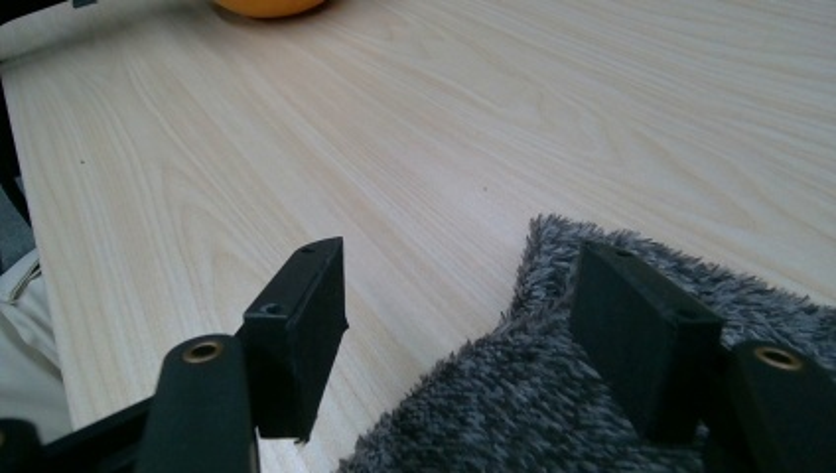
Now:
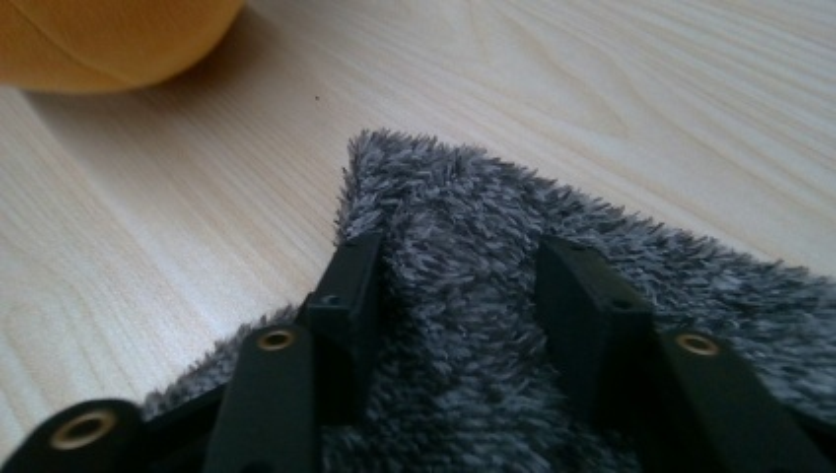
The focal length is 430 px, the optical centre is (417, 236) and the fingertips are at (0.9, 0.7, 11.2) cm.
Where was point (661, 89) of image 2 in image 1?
[785, 191]
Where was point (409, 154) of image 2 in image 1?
[576, 232]
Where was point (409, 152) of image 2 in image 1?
[576, 231]
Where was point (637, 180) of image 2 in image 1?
[770, 265]
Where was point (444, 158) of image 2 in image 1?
[604, 237]
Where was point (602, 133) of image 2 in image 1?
[732, 225]
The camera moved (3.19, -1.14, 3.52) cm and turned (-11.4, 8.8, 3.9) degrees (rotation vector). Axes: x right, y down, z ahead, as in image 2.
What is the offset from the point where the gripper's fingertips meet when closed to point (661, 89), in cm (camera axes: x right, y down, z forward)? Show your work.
Same point in image 1: (785, 191)
Lens distortion: small
With the camera's turn undone = (785, 191) rotated by (11.4, -8.8, -3.9) degrees = (690, 90)
Disparity in x = 690 - 661 = 29 px
Pixels from centre = 690 - 417 = 273 px
Depth = (focal length * move right - pixels from centre * move ahead) / disparity = (430 * 3.19 - 273 * 3.52) / 29 = (1371.7 - 960.96) / 29 = 410.74 / 29 = 14.2 cm
Right of the camera = (x - centre x) * depth / focal length = (661 - 417) * 14.2 / 430 = 8.1 cm
Down from the camera = (y - centre y) * depth / focal length = (89 - 236) * 14.2 / 430 = -4.9 cm
From the fingertips = (right, down, depth) - fingertips = (8.1, -4.9, 14.2) - (0.9, 0.7, 11.2) = (7.2, -5.6, 3.0) cm
Between the fingers? no
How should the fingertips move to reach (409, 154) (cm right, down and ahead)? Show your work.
Same point in image 1: (576, 232)
Lens distortion: small
With the camera's turn undone = (576, 232) rotated by (11.4, -8.8, -3.9) degrees = (504, 139)
Disparity in x = 504 - 409 = 95 px
Pixels from centre = 504 - 417 = 87 px
Depth = (focal length * move right - pixels from centre * move ahead) / disparity = (430 * 3.19 - 87 * 3.52) / 95 = (1371.7 - 306.24) / 95 = 1065.46 / 95 = 11.2 cm
Right of the camera = (x - centre x) * depth / focal length = (409 - 417) * 11.2 / 430 = -0.2 cm
Down from the camera = (y - centre y) * depth / focal length = (154 - 236) * 11.2 / 430 = -2.1 cm
From the fingertips = (right, down, depth) - fingertips = (-0.2, -2.1, 11.2) - (0.9, 0.7, 11.2) = (-1.1, -2.8, 0.0) cm
Between the fingers? no
